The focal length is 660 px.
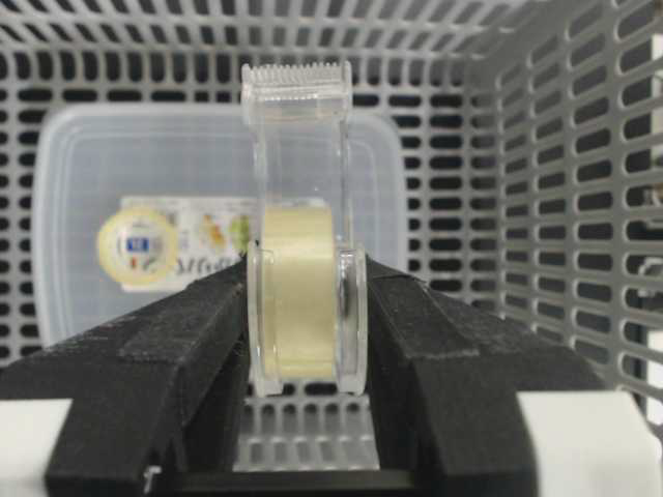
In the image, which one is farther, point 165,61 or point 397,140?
point 165,61

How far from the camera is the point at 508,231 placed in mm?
450

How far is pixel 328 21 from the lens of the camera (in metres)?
0.41

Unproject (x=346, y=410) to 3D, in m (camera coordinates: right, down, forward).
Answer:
(0.019, 0.118, 0.468)

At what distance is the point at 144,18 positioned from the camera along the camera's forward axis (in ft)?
1.30

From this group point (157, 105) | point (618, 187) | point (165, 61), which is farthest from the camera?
point (165, 61)

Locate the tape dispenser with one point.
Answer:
(301, 260)

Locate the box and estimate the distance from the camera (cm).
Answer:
(156, 167), 37.4 cm

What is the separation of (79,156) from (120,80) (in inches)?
3.81

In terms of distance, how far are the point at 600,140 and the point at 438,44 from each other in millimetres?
130

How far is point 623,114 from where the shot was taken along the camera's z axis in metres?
0.32

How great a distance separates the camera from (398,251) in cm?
38.7

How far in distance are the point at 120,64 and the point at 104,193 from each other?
0.12 meters

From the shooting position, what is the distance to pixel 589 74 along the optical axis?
35.4cm

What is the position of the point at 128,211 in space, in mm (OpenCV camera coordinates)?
(-104, -18, 360)

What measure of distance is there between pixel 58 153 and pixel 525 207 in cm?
29.1

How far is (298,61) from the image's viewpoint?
0.46 metres

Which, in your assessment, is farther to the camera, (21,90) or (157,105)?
(21,90)

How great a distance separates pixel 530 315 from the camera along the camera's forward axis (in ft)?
1.35
